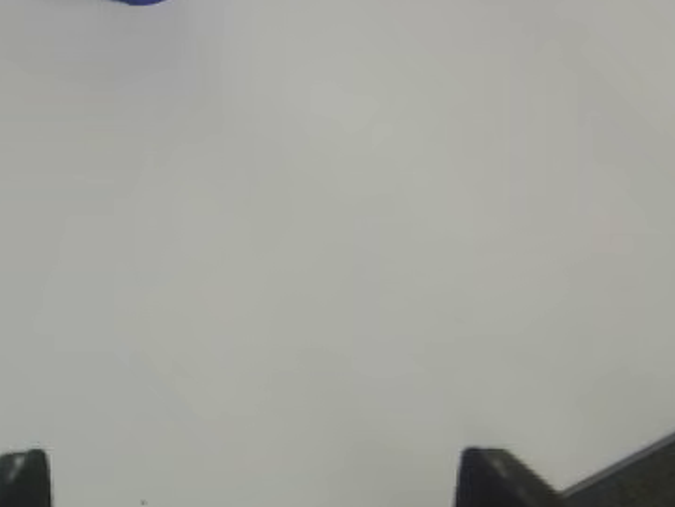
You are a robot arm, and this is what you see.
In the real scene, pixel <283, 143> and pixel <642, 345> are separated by 12.6cm, point to point.
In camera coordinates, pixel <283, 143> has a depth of 30.8cm.
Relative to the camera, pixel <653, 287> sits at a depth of 28.6cm.
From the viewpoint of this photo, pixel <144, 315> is 27.0cm away.
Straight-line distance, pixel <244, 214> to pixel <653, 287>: 12.4cm.
